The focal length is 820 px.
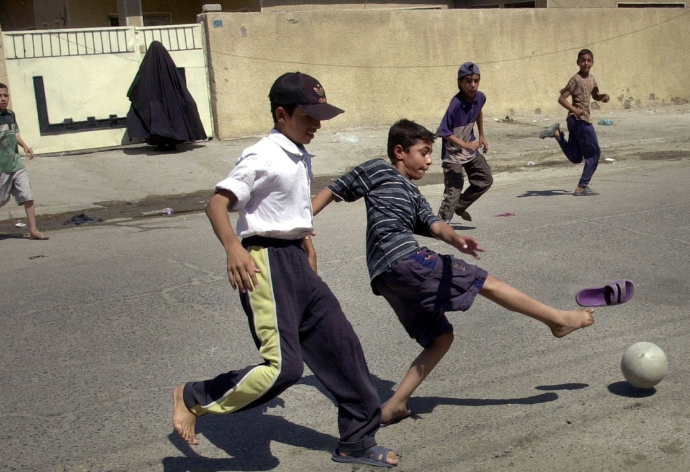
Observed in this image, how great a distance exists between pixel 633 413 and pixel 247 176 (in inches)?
88.1

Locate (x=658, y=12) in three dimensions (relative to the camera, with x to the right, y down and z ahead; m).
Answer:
(8.15, -5.83, 21.34)

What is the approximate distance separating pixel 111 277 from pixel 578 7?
1772 centimetres

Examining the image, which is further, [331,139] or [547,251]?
[331,139]

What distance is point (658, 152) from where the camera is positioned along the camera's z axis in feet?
49.0

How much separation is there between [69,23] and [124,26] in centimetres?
444

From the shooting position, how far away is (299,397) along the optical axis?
174 inches

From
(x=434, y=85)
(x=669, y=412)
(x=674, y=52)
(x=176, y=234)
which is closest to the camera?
(x=669, y=412)

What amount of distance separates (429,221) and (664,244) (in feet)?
14.0

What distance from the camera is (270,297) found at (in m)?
3.32

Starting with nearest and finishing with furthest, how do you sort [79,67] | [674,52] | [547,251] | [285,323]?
1. [285,323]
2. [547,251]
3. [79,67]
4. [674,52]

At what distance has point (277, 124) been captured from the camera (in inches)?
134

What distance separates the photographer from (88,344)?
17.4ft

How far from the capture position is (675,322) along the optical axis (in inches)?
210

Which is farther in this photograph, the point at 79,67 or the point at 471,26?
the point at 471,26

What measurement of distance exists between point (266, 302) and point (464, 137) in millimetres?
5553

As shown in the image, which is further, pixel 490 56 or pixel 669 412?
pixel 490 56

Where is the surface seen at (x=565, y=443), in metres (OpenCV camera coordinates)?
(1.00, 0.94, 3.70)

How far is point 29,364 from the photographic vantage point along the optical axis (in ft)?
16.3

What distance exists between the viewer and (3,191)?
9.14 meters

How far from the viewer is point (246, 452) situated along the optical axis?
3.77 metres

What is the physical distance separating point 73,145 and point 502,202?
27.2 feet

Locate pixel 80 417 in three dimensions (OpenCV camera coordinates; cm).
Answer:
(-135, 93, 418)
